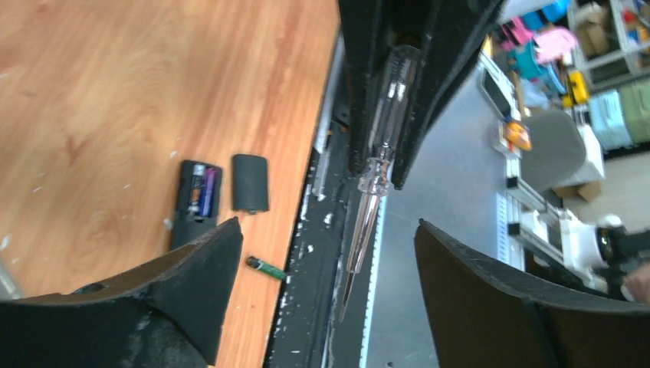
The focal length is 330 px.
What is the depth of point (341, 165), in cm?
42.3
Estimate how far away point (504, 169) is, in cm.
75.4
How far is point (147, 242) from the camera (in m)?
0.266
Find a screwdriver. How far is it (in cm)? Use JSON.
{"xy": [400, 69], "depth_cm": 13.5}
